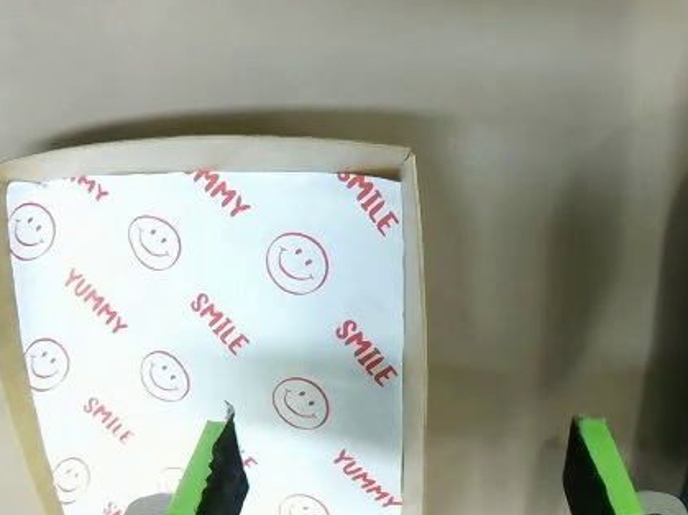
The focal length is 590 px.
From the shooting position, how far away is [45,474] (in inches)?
7.01

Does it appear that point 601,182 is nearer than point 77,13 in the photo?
Yes

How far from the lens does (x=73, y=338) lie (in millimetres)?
180

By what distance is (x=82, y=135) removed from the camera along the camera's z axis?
0.171 metres

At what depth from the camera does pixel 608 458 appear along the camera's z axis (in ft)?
0.346

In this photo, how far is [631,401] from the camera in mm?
152

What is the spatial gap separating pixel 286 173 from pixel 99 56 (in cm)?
7.2

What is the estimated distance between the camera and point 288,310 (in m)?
0.164

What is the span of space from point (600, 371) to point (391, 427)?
0.061m

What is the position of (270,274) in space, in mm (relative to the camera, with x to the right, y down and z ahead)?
(-20, 5, 162)

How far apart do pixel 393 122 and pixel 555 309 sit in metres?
0.065

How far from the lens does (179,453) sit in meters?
0.187

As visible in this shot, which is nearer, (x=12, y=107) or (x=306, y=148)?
(x=306, y=148)

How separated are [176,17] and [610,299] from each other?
0.141 m

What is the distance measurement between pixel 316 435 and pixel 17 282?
0.104m

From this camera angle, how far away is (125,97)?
0.539 feet

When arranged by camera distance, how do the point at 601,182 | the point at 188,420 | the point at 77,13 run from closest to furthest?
the point at 601,182 → the point at 77,13 → the point at 188,420

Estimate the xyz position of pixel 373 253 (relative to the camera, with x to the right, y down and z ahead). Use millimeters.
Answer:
(8, -1, 153)

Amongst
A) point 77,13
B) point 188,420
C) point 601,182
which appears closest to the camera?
point 601,182

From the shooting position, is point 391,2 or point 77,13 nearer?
point 391,2

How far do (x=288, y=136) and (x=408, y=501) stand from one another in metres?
0.112

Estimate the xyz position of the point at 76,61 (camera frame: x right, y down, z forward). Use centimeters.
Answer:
(-8.3, -6.0, 16.5)

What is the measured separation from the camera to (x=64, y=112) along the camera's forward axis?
0.560ft
